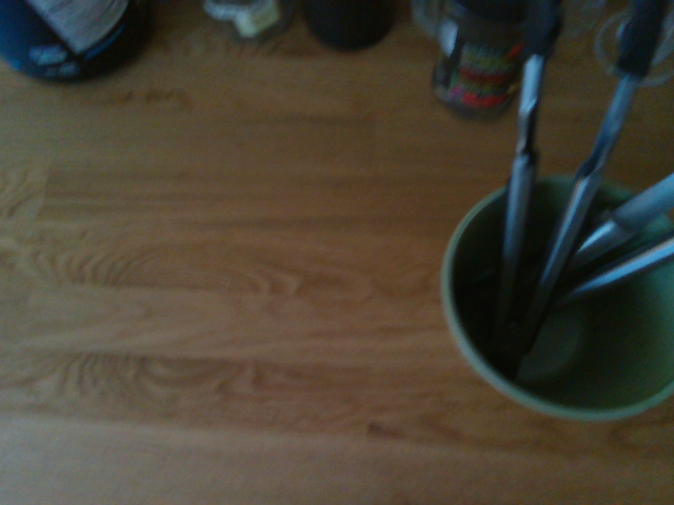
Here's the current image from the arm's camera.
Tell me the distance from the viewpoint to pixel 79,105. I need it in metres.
approximately 0.492m
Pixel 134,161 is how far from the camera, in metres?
approximately 0.484m
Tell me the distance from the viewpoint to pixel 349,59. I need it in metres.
approximately 0.491m
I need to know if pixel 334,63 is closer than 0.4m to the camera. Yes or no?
no
